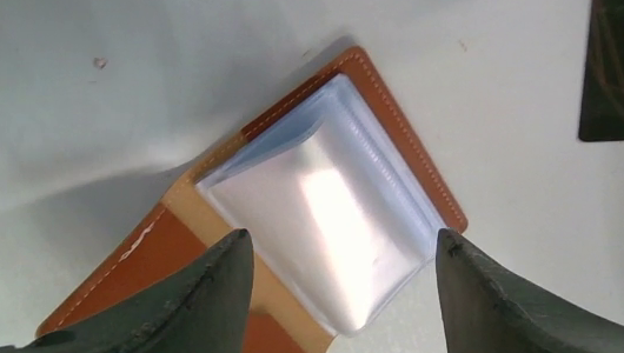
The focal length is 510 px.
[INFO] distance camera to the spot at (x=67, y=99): 18.1 cm
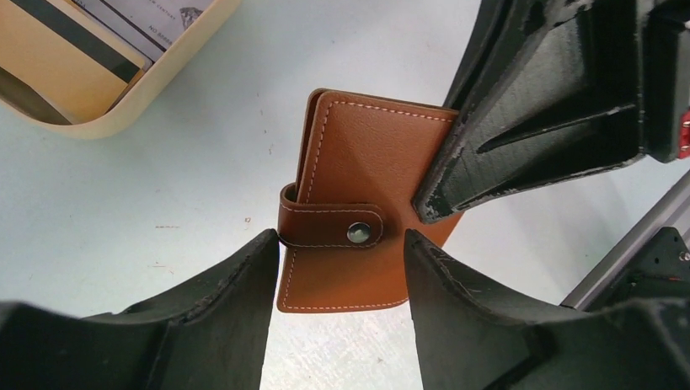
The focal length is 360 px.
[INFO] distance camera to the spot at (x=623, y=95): 11.5 cm
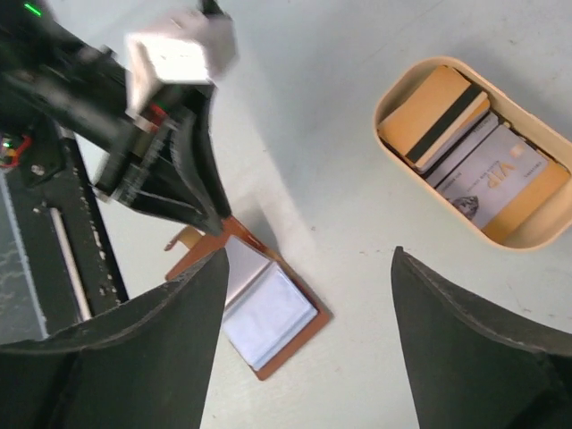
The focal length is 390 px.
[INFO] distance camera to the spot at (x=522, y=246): 32.0 cm
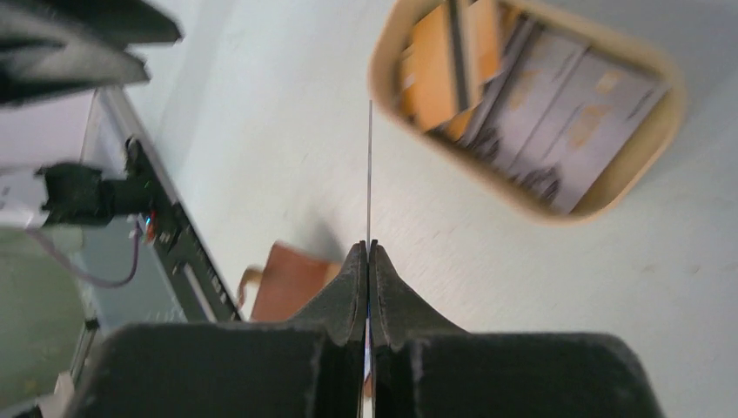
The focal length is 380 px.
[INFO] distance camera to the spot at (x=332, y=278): 37.1 cm
